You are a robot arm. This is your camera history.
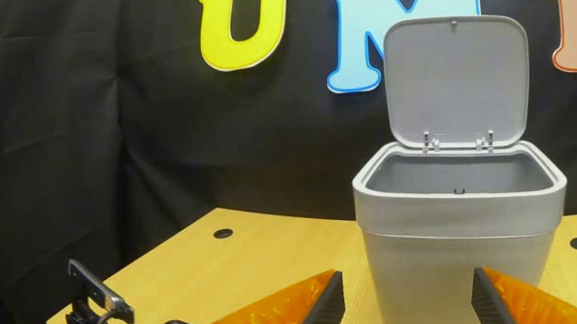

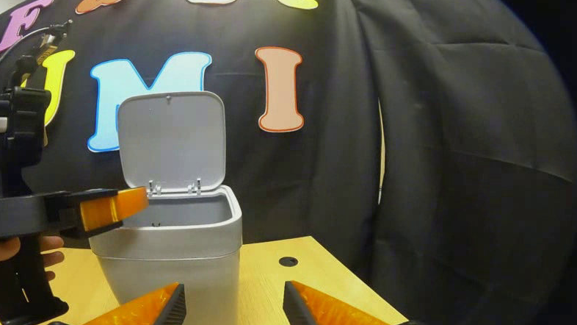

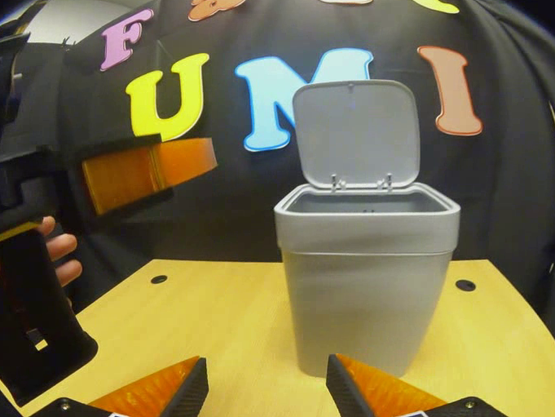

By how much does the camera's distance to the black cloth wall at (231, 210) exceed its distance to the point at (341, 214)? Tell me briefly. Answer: Roughly 45.2 centimeters farther from the camera.
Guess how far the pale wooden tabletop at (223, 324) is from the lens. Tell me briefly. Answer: Somewhere near 45.1 centimeters.
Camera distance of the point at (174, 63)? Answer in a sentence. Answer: The point at (174, 63) sits about 62.9 centimeters away.
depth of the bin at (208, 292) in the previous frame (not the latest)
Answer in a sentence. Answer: The depth is 24.5 centimeters.
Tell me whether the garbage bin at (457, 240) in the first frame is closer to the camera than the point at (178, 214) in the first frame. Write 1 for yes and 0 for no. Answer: 1
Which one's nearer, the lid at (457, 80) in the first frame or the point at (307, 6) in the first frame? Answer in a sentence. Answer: Pretty sure it's the lid at (457, 80) in the first frame.
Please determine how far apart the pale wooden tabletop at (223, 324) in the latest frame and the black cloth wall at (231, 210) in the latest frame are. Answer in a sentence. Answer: I'd say 35.0 centimeters.
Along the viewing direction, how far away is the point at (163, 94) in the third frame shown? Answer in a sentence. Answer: The point at (163, 94) in the third frame shown sits about 65.1 centimeters away.
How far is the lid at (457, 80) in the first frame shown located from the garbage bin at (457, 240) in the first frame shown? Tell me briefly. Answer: Approximately 22.9 centimeters.
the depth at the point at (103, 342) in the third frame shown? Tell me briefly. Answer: 37.2 centimeters or so.
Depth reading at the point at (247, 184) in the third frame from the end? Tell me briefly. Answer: About 82.7 centimeters from the camera.
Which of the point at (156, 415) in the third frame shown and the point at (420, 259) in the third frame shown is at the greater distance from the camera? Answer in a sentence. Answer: It would be the point at (420, 259) in the third frame shown.
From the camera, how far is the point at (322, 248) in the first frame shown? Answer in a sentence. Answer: The depth is 62.3 centimeters.
